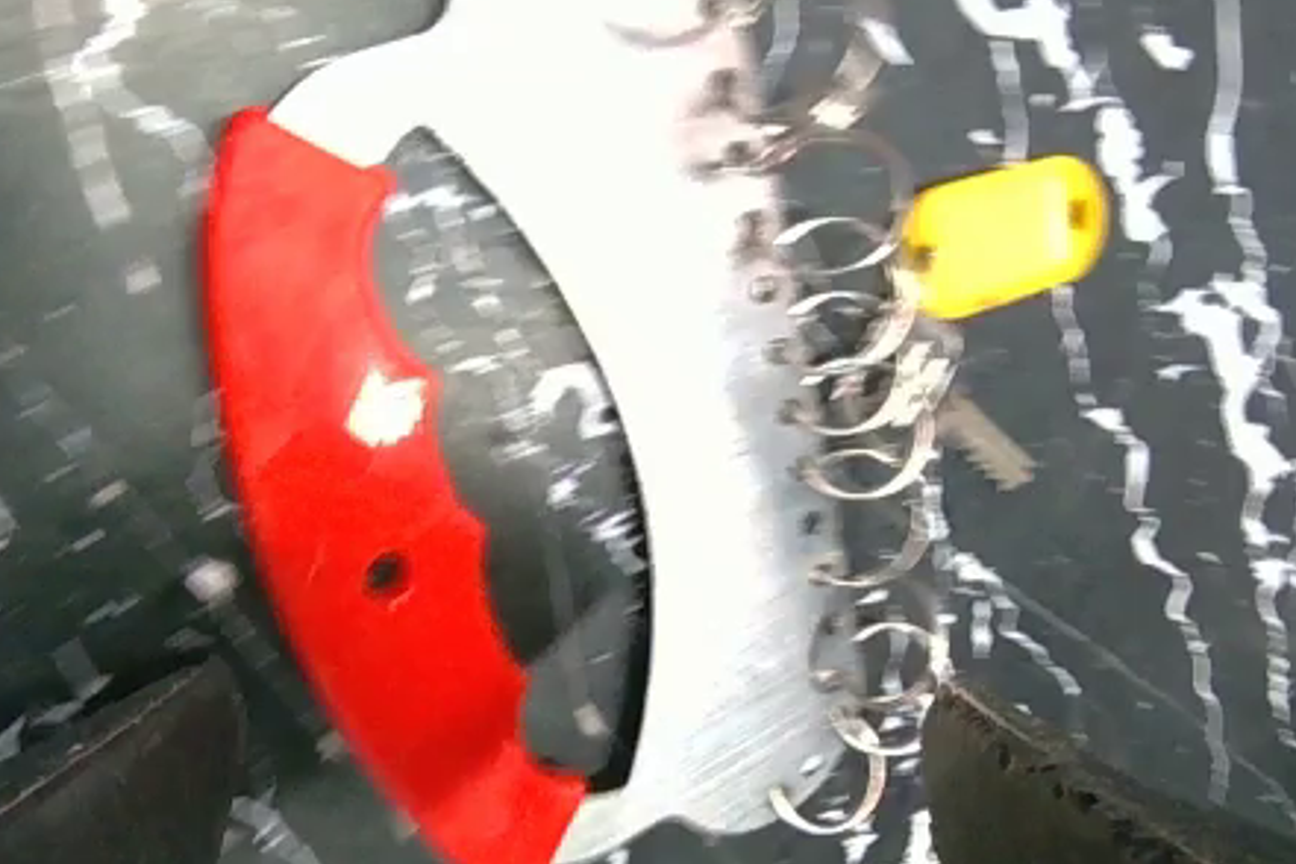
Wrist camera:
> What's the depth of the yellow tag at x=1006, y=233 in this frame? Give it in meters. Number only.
0.197
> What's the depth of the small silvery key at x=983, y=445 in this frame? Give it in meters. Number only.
0.214
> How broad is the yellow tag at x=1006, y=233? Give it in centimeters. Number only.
2.4
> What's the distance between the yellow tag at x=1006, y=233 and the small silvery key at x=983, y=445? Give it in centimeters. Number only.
3.9
